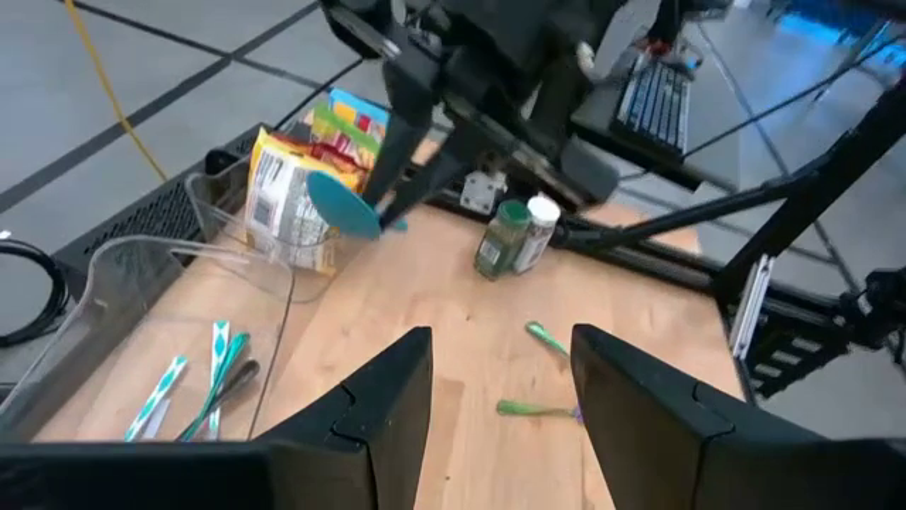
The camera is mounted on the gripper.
Input: Edge to edge, how wide is the green-lidded jar in inches? No need to be exact. Just the number.
Output: 2
Input: camera to the green-lidded jar distance pls
I need it in inches. No need to be exact. Just the number.
Output: 23
Input: Give the true size of the green-lidded jar along its longest axis. I need it in inches. No need to be exact. Just the number.
Output: 4
